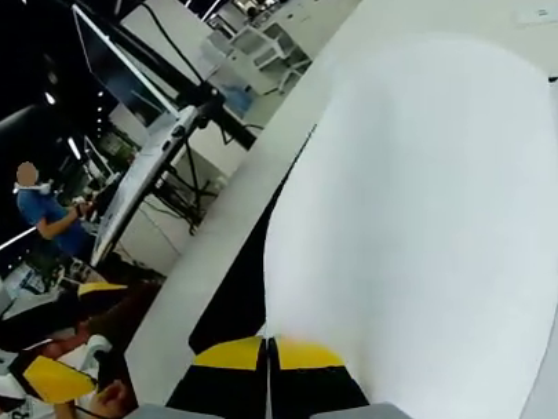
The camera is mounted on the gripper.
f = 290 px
If I'm looking through this camera, how far away is point x=31, y=350? 16.6 cm.
Looking at this photo, what's the depth of point x=306, y=17? 216.9 cm.
Seen from the camera, which is farther off, point x=414, y=312 or point x=221, y=0? Point x=221, y=0.
Estimate depth: point x=458, y=353. 10.9 cm.
Work out how far point x=509, y=261 is from the camera's viewpoint. 11.4 cm.
